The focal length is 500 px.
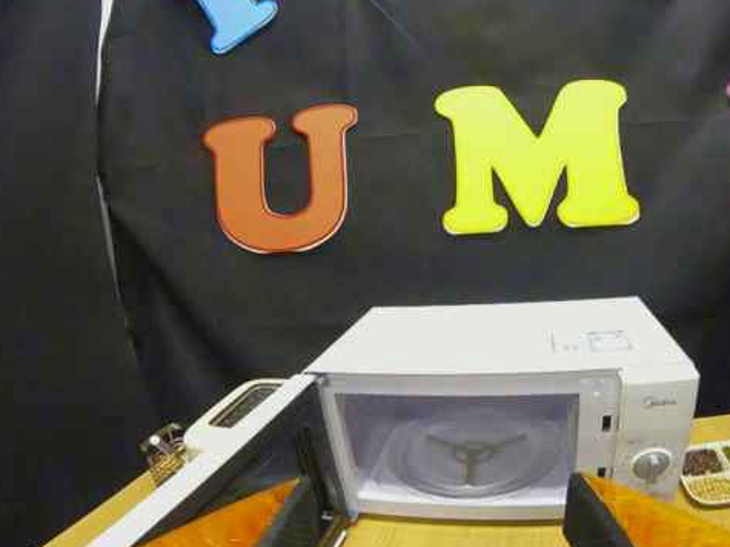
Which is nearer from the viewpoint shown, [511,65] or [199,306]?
[511,65]

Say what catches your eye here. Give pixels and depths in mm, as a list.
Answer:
- white microwave oven [503,392]: 434 mm

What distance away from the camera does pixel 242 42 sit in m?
0.855

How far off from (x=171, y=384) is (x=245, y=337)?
0.239 metres

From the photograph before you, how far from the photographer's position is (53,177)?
2.722 ft

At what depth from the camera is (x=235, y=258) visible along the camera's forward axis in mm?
903

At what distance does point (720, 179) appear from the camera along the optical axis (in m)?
0.652

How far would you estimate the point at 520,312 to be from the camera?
601 millimetres

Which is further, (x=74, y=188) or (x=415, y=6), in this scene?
(x=74, y=188)

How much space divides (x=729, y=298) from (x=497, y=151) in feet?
1.662

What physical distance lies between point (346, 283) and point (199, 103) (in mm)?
501

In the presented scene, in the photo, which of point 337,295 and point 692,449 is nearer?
point 692,449

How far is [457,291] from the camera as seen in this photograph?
2.733 ft

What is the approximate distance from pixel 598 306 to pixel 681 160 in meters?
0.373

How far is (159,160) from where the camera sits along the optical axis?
91.2cm

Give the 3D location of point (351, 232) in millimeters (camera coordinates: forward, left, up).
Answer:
(858, 25, 81)

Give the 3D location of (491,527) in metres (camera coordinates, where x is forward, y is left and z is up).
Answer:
(0.491, -0.135, -0.340)

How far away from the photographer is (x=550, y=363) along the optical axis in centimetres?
42.9
